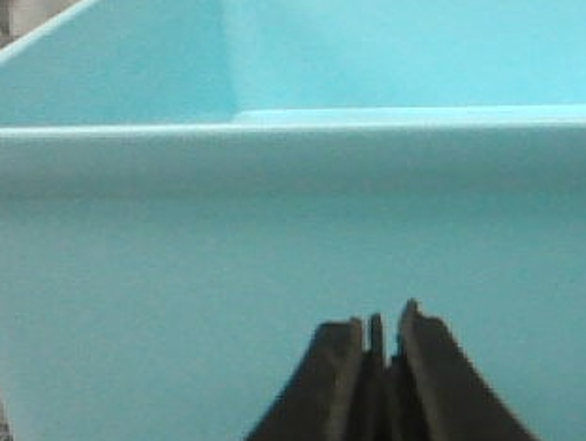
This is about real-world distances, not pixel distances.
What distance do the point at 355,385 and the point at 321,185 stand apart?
82 millimetres

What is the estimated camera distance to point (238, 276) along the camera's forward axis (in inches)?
7.69

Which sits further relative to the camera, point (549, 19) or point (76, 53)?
point (549, 19)

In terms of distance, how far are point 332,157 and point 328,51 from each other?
0.313 m

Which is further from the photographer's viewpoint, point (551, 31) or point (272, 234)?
point (551, 31)

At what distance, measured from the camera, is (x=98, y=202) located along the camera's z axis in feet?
0.624

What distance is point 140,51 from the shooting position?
0.345 meters

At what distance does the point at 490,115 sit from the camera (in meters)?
0.478

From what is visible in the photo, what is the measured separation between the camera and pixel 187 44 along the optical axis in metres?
0.410

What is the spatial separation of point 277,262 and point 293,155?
0.083 ft

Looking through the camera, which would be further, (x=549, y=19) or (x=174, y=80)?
(x=549, y=19)

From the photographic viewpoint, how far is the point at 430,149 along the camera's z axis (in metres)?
0.176

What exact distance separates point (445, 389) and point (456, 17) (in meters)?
0.393

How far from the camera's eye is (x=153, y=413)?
0.712ft

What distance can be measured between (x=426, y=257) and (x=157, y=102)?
0.198 meters

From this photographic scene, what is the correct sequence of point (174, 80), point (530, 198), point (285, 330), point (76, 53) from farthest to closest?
point (174, 80) > point (76, 53) > point (285, 330) > point (530, 198)

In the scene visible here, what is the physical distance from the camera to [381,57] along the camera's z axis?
1.575ft

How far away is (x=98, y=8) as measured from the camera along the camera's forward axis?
305 millimetres

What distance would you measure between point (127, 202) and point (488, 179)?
0.237 ft

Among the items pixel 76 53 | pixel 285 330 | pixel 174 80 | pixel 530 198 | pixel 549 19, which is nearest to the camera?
pixel 530 198

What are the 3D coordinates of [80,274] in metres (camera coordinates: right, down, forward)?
(-0.044, 0.011, 0.199)

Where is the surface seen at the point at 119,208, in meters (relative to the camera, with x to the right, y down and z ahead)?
(-0.035, -0.003, 0.190)

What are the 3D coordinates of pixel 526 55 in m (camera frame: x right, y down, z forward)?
(0.121, -0.086, 0.469)
